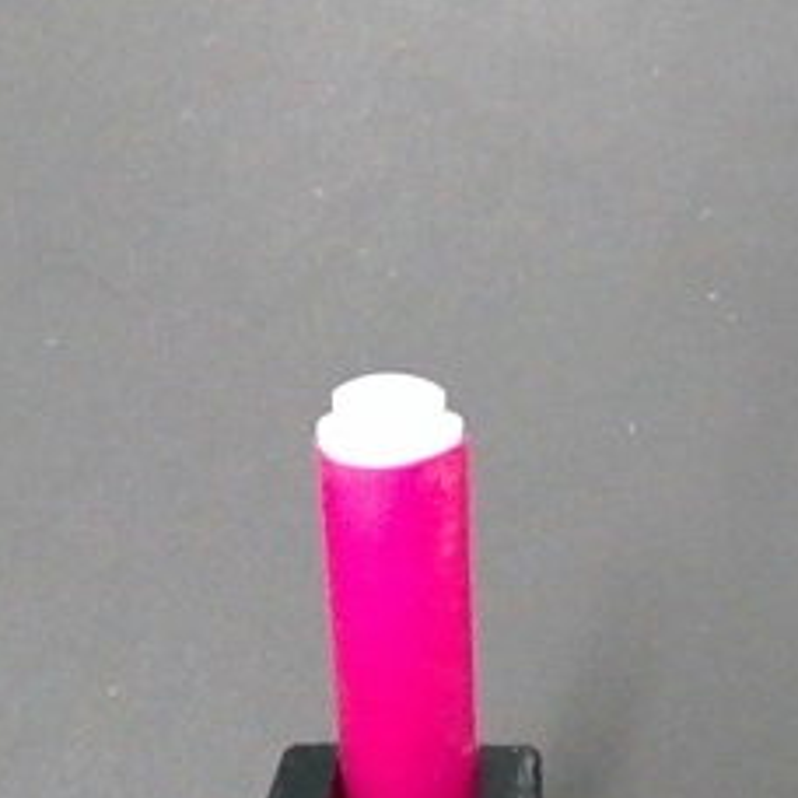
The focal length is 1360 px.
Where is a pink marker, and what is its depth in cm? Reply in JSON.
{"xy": [393, 446], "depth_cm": 12.2}
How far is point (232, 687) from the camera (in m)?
0.309
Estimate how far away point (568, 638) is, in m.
0.329
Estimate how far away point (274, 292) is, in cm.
35.9
